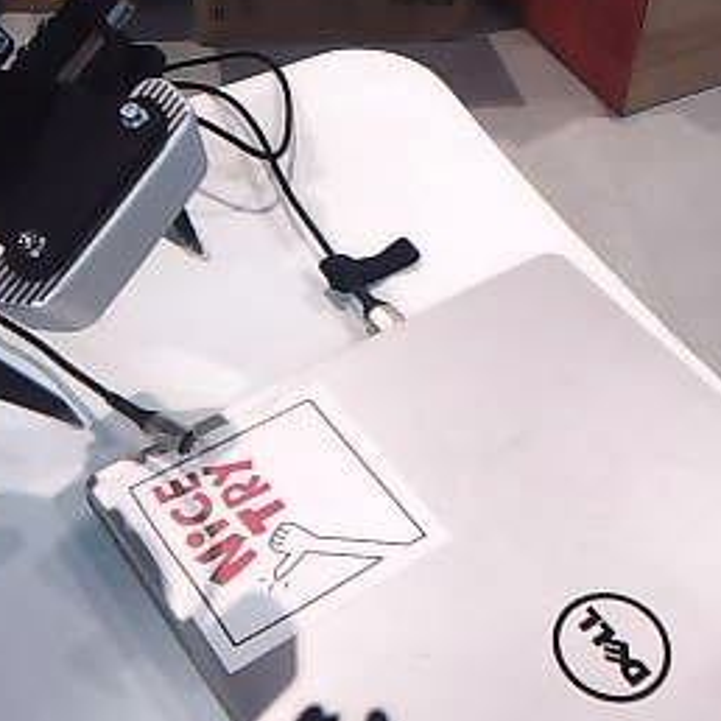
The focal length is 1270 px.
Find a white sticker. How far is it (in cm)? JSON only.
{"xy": [280, 518], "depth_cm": 45.5}
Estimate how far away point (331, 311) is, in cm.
55.8
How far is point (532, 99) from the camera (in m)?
1.864
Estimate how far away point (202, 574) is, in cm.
43.6
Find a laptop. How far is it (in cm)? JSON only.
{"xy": [691, 714], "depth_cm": 41.5}
